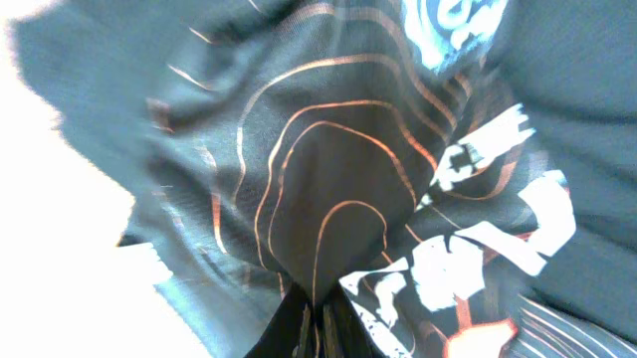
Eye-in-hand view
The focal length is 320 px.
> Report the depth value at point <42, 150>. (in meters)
0.223 meters
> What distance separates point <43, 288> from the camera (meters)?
0.241 meters
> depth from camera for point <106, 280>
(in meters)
0.232 meters
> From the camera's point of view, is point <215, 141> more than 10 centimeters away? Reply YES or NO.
YES
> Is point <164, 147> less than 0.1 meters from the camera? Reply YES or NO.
NO
